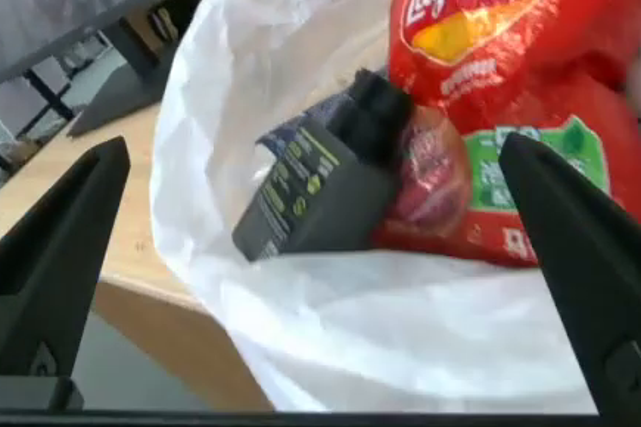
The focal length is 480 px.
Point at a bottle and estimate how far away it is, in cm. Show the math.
Position in the image: (324, 195)
Endpoints: (293, 252), (393, 86)
Size in pixels = √((393 - 293)² + (252 - 86)²) = 194 px
Actual size ≈ 8.9 cm
Distance = focal length × actual size / size in pixels = 480 × 8.9 / 194 = 22.0 cm
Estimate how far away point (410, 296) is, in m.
0.18
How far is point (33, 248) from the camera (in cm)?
8.8
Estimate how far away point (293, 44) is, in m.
0.31
